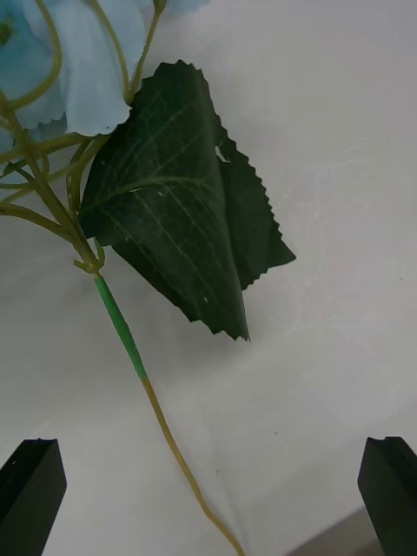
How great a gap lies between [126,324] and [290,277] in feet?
0.253

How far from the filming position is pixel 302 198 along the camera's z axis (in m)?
0.147

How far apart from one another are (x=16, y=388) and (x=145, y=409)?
0.201 feet

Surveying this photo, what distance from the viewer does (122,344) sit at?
158mm

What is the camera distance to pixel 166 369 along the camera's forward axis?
16.2 centimetres

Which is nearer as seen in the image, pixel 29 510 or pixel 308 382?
pixel 29 510

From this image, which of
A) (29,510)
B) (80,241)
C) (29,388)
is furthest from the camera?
(29,388)

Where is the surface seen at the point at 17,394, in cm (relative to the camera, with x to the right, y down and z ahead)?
(-8.8, 5.5, 16.0)

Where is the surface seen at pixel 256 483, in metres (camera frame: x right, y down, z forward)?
(0.028, 0.110, 0.183)

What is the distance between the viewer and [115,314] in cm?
14.9

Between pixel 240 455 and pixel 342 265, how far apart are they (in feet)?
0.363

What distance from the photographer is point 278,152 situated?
14.1 centimetres

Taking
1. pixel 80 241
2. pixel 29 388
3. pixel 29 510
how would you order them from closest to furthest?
pixel 29 510, pixel 80 241, pixel 29 388

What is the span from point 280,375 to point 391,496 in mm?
85

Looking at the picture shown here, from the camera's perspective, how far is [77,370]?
6.28 inches

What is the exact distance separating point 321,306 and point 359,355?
34 millimetres

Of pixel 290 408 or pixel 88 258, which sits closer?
pixel 88 258

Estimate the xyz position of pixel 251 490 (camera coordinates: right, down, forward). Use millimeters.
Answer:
(26, 115, 184)

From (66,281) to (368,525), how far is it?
0.216m

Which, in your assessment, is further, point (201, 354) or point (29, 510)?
point (201, 354)

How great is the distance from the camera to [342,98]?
5.42 inches

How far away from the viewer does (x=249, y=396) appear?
169 millimetres

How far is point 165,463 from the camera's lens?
17.6cm
